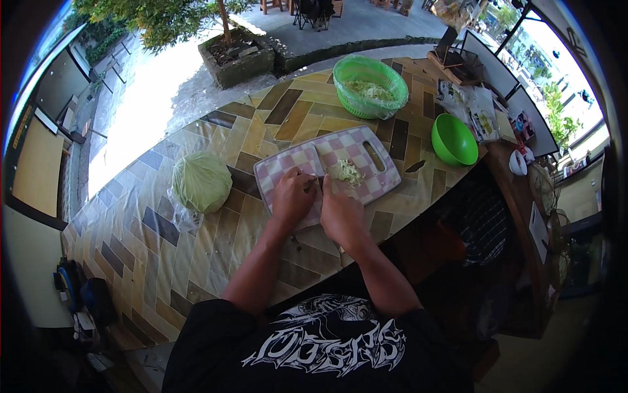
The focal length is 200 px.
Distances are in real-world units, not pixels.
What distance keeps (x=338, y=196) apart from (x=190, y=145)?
475mm

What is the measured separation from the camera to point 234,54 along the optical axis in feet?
5.771

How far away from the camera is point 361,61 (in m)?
0.528

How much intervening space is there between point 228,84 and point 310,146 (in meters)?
1.956

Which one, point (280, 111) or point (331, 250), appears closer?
point (331, 250)

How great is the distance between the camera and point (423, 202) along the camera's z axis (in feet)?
1.687

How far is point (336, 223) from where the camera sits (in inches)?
14.60

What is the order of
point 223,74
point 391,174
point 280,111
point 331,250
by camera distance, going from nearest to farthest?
point 331,250, point 391,174, point 280,111, point 223,74

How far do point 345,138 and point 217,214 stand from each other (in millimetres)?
399

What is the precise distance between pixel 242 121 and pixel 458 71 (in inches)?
45.69

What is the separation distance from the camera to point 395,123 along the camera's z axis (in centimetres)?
59.9

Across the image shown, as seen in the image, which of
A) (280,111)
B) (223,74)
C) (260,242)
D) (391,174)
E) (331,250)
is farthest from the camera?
(223,74)

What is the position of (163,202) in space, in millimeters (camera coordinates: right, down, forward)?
(-426, 34, 464)

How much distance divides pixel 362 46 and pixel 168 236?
10.210 feet

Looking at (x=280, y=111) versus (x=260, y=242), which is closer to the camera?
(x=260, y=242)

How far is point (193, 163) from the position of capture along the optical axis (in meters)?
0.399

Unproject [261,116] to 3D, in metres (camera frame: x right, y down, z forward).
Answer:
(-0.154, -0.226, 0.570)

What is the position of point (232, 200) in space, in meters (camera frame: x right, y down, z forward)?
(-0.200, 0.024, 0.483)

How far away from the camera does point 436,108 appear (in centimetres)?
65.6

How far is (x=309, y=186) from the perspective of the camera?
1.543 ft

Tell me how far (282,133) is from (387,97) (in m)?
0.334

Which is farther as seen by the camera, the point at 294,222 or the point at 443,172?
the point at 443,172

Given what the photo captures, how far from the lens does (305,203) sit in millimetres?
445
